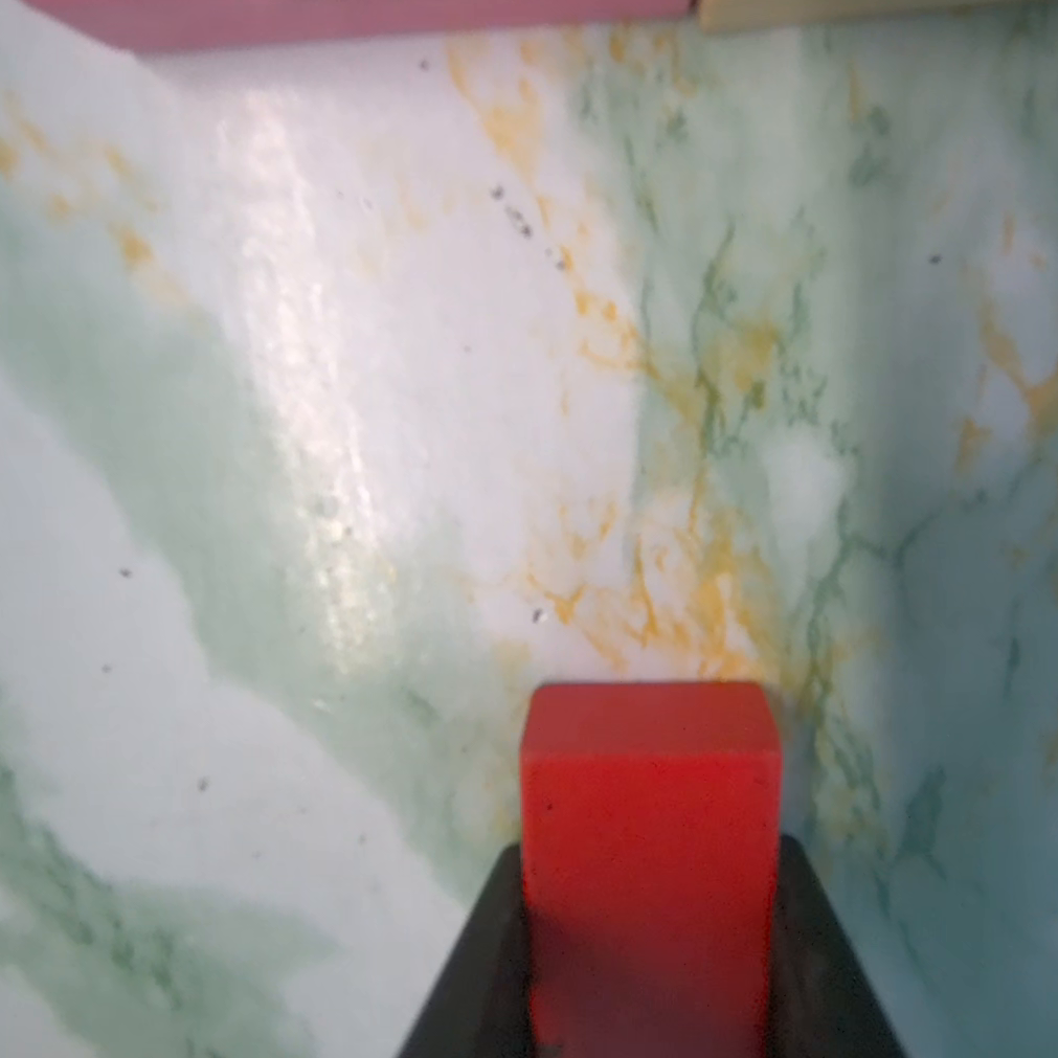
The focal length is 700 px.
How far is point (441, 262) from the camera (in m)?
0.079
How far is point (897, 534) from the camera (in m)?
0.088
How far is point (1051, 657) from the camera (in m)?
0.092
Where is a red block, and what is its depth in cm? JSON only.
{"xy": [651, 766], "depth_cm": 7.8}
